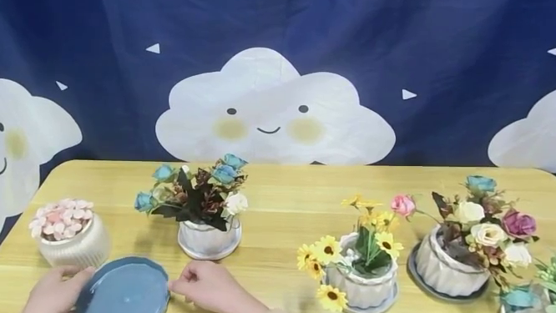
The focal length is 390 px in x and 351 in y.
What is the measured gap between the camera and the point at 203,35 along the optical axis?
607 millimetres

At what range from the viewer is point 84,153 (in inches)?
32.08

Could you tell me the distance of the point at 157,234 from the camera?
68.0 cm

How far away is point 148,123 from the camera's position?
74.6 centimetres

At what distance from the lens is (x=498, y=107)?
0.704m

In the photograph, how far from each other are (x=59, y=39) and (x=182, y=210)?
0.390 meters

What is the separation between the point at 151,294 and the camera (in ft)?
1.922

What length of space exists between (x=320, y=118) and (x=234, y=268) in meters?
0.332

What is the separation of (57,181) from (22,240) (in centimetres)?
15.3

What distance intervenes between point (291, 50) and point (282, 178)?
0.947 feet

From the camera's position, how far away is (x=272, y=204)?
73.9 cm

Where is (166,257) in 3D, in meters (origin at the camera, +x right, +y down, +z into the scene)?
(-0.180, 0.180, 0.630)

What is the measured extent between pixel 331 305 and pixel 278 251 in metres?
0.193

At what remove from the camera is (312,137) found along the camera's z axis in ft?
2.532

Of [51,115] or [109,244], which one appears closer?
[109,244]

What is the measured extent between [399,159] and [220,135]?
354 mm

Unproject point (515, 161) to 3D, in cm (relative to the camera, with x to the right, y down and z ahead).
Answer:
(44.4, 0.7, 78.8)

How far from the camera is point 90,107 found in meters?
0.726

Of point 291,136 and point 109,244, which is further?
point 291,136

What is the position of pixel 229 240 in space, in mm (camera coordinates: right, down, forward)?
(-80, 154, 655)
